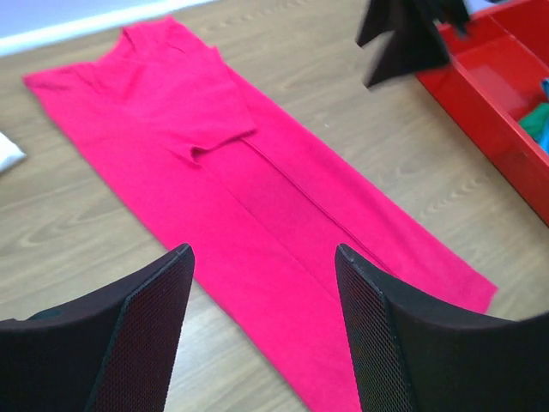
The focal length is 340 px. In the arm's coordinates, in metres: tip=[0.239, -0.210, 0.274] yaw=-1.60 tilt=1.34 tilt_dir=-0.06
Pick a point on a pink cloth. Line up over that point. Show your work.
Pink cloth: pixel (221, 175)
Spot straight below the gripper: (246, 327)
Offset right in the image ≈ -0.040 m
Offset up in the image ≈ 0.194 m
Image right, in the arm's axes = (cos(yaw), sin(yaw)) = (cos(-1.60), sin(-1.60)) = (-0.029, -1.000)
Image up, in the arm's axes = (-sin(yaw), cos(yaw)) = (1.000, -0.029)
Move = offset right · image right + offset up · image up = -0.040 · (-0.029, -1.000) + 0.194 · (1.000, -0.029) = (0.195, 0.034) m
New position = tip + move = (0.239, -0.210) + (0.195, 0.034) = (0.434, -0.176) m
Distance to move = √(0.195² + 0.034²) = 0.198 m
Lined up to begin with (within 0.02 m)? 0.198 ≥ 0.02, so no
